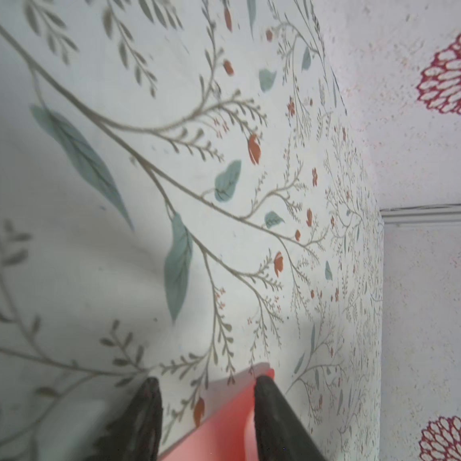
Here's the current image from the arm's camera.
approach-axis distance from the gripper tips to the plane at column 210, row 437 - 0.012 m.
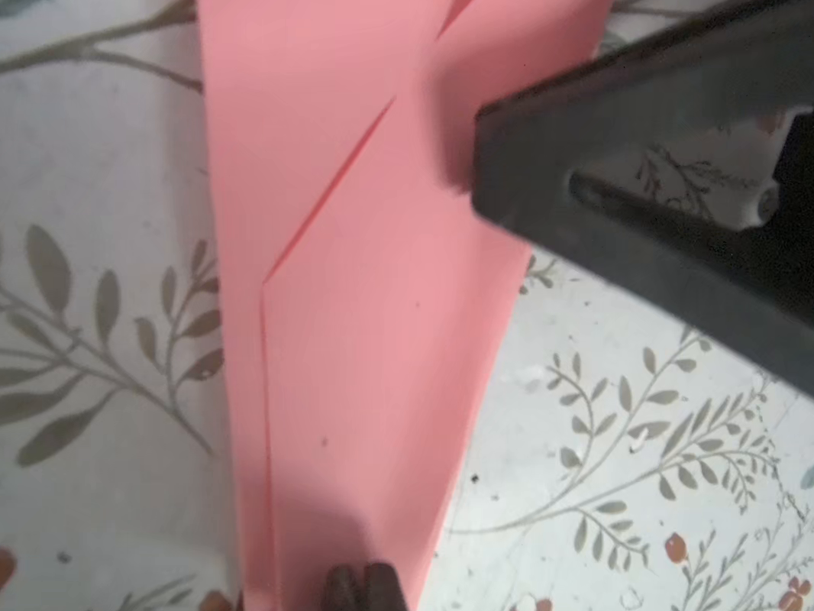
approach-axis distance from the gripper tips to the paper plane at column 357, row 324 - 0.017 m.
